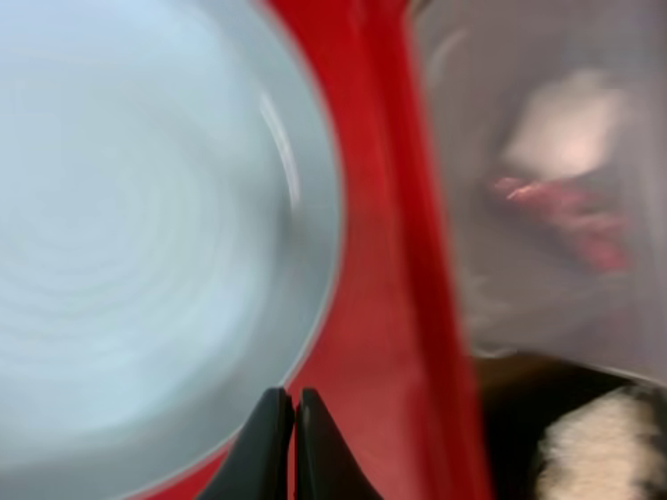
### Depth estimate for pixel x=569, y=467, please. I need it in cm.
About 26.2cm

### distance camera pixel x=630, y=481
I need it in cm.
About 29.8cm

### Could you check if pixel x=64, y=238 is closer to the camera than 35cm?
Yep

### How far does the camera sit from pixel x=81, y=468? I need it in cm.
About 14.1cm

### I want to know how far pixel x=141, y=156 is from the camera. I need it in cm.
About 15.6cm

